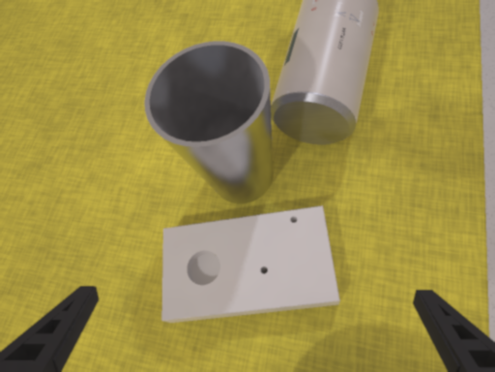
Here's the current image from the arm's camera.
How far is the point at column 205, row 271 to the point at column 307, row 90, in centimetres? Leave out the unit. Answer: 15.0
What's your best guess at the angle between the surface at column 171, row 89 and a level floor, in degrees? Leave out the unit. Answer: 84
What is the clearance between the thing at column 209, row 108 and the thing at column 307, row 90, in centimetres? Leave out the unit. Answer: 1.3
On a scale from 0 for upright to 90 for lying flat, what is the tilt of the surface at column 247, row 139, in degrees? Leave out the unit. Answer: 6
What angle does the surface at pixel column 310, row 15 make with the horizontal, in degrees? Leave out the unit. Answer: 30
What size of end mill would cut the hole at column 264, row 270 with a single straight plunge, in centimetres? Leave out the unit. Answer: 0.5
